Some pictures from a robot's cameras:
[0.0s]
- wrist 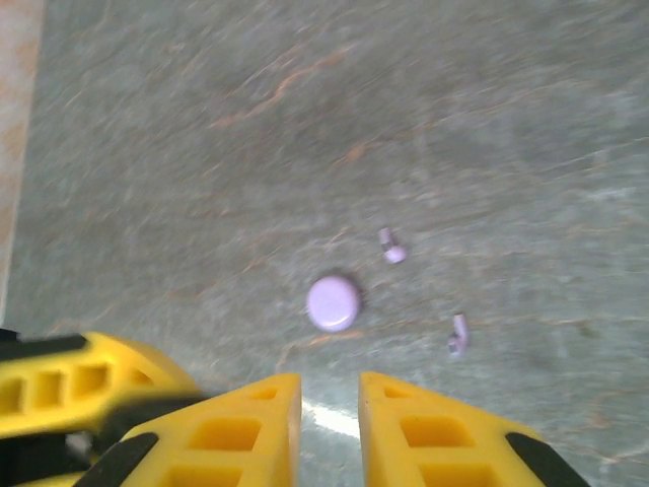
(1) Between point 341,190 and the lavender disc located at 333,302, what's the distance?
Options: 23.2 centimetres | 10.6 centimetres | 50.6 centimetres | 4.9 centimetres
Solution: 10.6 centimetres
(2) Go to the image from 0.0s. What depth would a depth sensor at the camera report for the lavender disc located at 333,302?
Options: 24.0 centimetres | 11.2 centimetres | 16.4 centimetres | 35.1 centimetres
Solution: 35.1 centimetres
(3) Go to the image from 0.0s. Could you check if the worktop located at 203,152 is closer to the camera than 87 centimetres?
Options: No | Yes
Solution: Yes
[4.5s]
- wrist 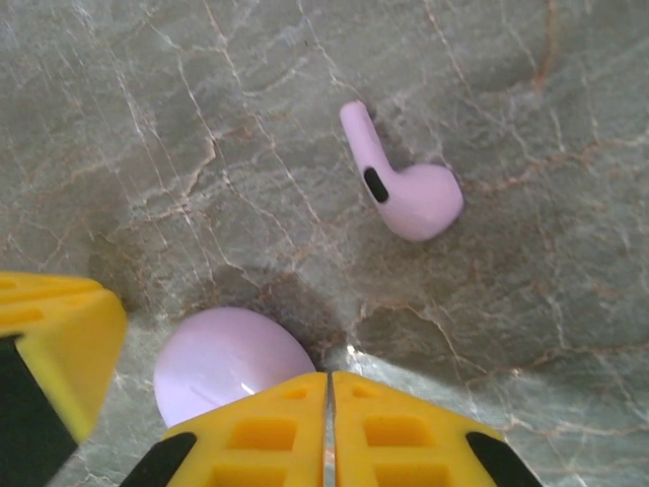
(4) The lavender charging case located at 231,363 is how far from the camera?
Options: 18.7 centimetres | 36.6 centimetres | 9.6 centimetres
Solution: 9.6 centimetres
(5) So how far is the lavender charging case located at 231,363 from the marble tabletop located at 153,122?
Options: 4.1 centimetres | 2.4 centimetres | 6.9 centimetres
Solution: 6.9 centimetres
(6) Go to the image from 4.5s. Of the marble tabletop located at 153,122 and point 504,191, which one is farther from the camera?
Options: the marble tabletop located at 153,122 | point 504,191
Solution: the marble tabletop located at 153,122
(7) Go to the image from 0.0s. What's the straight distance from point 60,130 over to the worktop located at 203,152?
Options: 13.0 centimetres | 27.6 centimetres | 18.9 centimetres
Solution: 27.6 centimetres
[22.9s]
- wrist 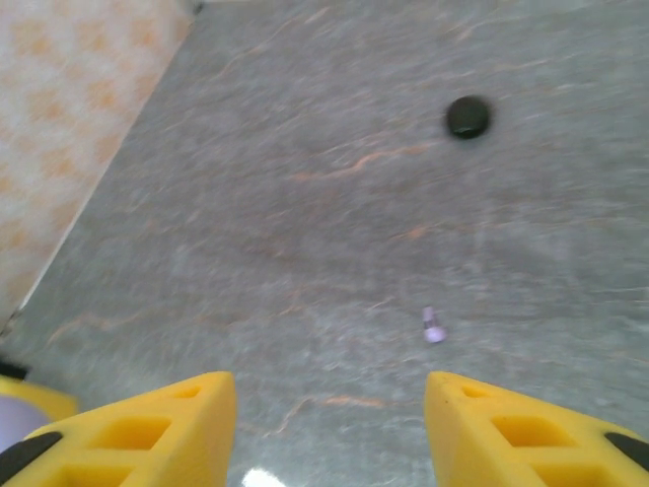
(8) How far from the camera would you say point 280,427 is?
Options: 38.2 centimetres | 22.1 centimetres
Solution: 38.2 centimetres
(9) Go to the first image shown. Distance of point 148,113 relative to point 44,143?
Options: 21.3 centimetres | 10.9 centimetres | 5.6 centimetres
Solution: 21.3 centimetres
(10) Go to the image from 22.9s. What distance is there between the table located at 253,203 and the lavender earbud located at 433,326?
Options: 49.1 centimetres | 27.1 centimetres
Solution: 27.1 centimetres
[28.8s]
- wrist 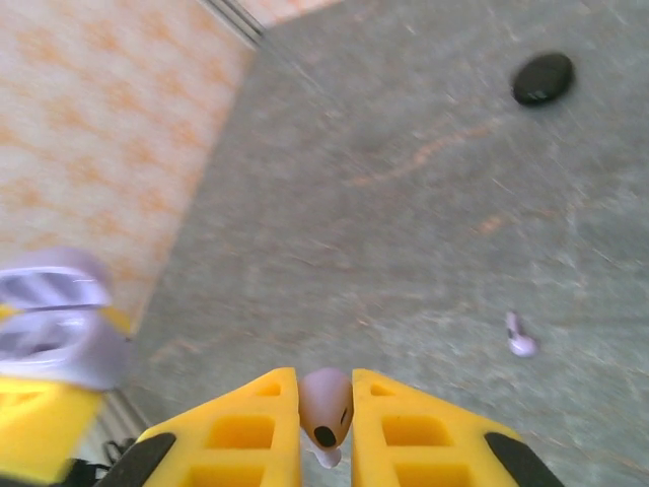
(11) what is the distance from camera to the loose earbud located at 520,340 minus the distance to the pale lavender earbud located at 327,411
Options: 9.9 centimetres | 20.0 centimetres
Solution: 20.0 centimetres
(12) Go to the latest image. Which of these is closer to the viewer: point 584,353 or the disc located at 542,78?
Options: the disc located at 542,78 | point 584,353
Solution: point 584,353
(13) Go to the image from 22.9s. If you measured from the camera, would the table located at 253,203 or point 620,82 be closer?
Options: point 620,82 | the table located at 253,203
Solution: point 620,82
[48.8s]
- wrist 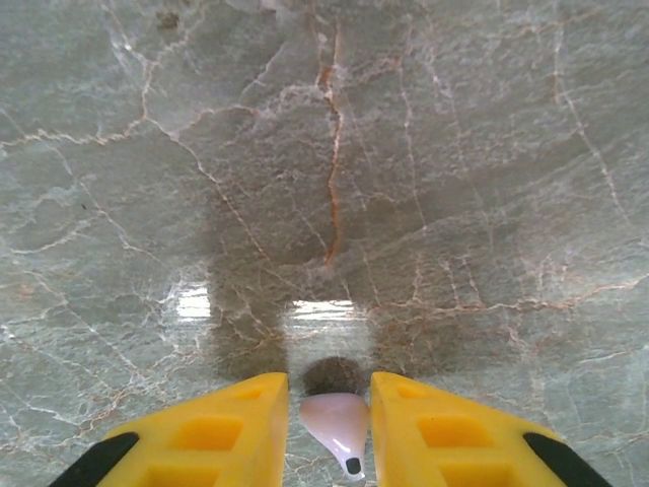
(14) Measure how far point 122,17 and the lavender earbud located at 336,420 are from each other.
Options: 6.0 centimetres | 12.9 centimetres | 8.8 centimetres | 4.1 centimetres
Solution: 8.8 centimetres
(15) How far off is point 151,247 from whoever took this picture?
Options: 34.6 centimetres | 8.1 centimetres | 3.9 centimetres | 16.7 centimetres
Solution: 8.1 centimetres
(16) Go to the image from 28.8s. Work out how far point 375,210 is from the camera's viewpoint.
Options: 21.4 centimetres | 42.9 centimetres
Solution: 42.9 centimetres
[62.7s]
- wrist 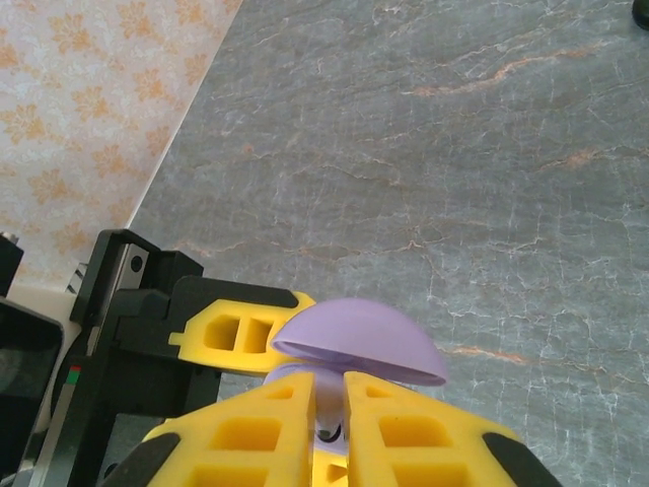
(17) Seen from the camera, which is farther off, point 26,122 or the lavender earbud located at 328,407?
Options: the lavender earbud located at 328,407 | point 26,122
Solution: point 26,122
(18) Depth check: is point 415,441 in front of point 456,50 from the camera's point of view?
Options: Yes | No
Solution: Yes
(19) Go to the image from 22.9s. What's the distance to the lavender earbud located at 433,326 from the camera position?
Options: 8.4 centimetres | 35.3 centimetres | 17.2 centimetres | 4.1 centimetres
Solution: 35.3 centimetres
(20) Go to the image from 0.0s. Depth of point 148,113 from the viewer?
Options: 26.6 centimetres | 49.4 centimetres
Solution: 49.4 centimetres
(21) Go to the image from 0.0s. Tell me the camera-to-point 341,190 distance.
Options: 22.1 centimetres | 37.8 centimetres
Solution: 37.8 centimetres
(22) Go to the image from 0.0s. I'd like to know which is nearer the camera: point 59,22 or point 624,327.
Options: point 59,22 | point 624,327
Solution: point 624,327
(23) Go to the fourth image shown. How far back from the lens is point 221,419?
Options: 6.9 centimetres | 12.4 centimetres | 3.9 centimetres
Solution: 6.9 centimetres
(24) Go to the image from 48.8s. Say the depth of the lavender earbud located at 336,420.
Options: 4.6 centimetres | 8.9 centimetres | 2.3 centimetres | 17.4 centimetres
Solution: 8.9 centimetres
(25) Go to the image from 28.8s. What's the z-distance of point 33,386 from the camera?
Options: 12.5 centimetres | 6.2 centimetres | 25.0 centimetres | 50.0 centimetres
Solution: 12.5 centimetres
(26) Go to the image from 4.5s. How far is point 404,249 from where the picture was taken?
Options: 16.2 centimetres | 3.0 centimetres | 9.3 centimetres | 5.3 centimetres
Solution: 9.3 centimetres
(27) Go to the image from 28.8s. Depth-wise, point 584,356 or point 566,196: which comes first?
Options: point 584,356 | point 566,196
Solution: point 584,356
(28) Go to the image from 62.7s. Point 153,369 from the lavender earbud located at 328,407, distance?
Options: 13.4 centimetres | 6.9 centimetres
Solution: 6.9 centimetres
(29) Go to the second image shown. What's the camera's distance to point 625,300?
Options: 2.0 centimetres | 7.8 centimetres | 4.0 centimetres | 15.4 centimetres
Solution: 7.8 centimetres
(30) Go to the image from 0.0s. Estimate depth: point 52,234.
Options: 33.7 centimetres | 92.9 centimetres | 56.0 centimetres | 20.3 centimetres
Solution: 56.0 centimetres
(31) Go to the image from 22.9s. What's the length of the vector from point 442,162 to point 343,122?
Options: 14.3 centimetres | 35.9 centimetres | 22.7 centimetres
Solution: 14.3 centimetres
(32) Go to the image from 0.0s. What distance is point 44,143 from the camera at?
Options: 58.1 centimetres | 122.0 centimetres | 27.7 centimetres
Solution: 58.1 centimetres
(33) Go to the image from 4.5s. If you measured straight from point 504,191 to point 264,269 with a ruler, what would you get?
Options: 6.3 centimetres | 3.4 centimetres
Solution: 6.3 centimetres
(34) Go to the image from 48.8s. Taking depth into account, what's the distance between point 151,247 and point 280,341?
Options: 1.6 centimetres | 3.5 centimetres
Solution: 3.5 centimetres
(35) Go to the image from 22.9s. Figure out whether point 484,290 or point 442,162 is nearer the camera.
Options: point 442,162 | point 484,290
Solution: point 484,290
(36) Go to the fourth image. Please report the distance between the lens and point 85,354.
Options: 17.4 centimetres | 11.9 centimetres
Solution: 11.9 centimetres
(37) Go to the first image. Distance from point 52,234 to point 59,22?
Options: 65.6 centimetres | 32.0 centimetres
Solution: 32.0 centimetres
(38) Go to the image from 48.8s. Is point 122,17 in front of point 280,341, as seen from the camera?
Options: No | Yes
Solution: Yes
